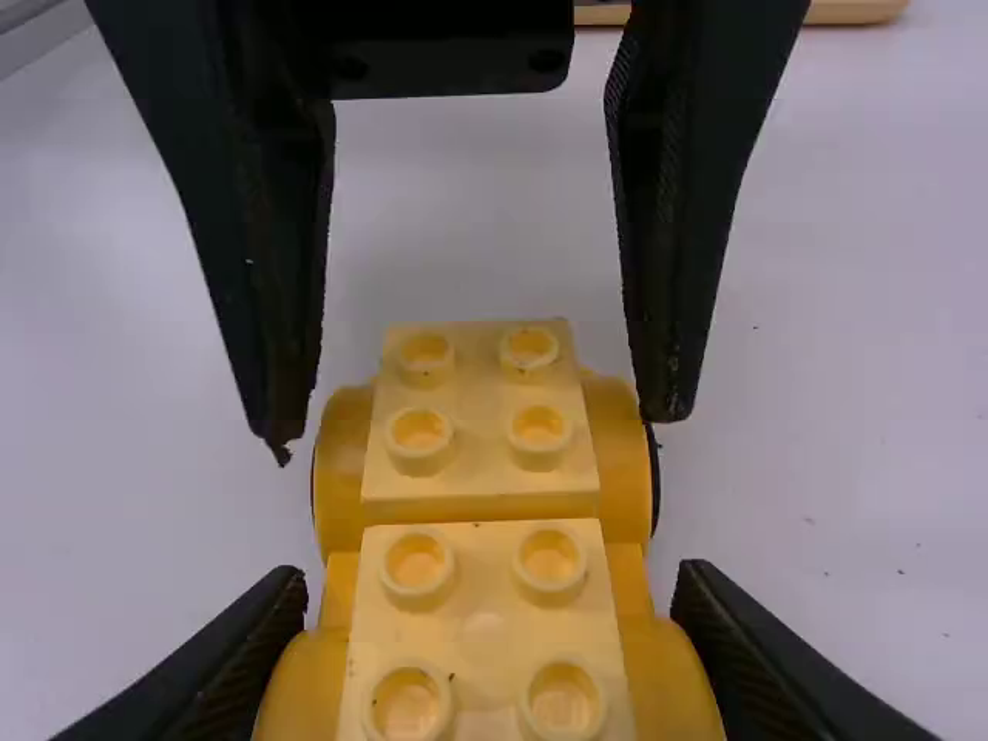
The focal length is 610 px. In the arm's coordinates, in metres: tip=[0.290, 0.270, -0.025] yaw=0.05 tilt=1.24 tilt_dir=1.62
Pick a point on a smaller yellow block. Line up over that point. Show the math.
Smaller yellow block: pixel (485, 636)
Spot straight below the gripper: (500, 599)
Offset right in the picture: about -0.002 m
Offset up in the picture: about -0.015 m
Picture right, in the arm's axes = (cos(yaw), sin(yaw)) = (cos(0.05), sin(0.05)) = (0.999, 0.050)
Picture up, in the arm's axes = (-sin(yaw), cos(yaw)) = (-0.050, 0.999)
Move = offset right * picture right + offset up * picture up = -0.002 * (0.999, 0.050) + (-0.015) * (-0.050, 0.999) = (-0.001, -0.015) m
New position = tip + move = (0.290, 0.270) + (-0.001, -0.015) = (0.289, 0.255) m
Distance to move = sqrt((-0.001)^2 + (-0.015)^2) = 0.015 m
Lined up already (within 0.02 m)? 0.015 < 0.02, so yes
